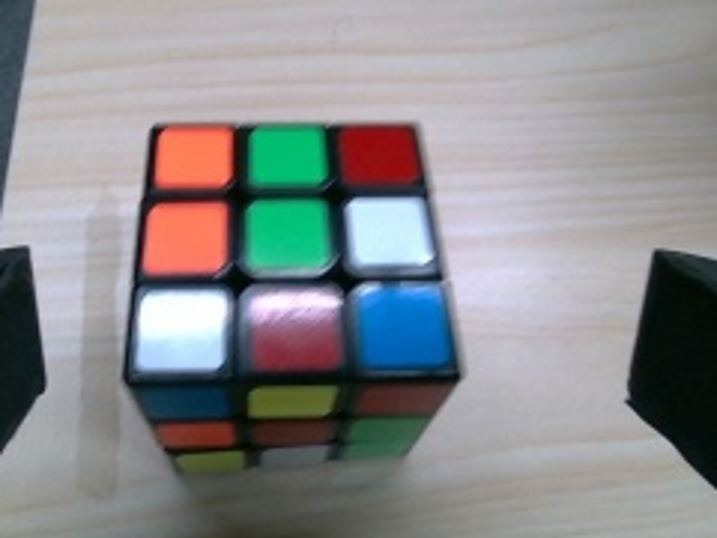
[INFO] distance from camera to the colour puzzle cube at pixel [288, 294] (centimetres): 11.4
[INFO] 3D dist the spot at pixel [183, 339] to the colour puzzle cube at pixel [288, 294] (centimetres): 2.0
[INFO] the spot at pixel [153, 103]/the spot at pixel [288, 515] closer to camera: spot at pixel [288, 515]
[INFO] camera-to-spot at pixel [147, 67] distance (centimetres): 21.6
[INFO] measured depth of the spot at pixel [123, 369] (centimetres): 10.5
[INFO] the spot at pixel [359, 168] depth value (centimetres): 12.9
